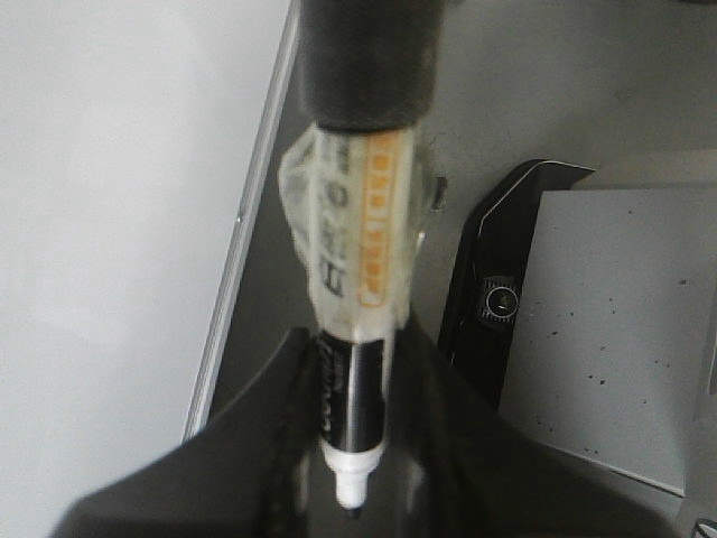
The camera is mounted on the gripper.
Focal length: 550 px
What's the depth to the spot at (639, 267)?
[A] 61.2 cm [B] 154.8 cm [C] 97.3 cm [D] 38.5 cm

A

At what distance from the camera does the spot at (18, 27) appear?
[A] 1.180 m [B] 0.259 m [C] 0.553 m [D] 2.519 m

B

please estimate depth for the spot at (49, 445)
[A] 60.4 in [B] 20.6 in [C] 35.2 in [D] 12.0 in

D

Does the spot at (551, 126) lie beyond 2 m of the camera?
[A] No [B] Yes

A

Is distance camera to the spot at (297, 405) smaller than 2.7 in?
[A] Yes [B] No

B

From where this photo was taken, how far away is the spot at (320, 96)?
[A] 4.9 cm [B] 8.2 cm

B

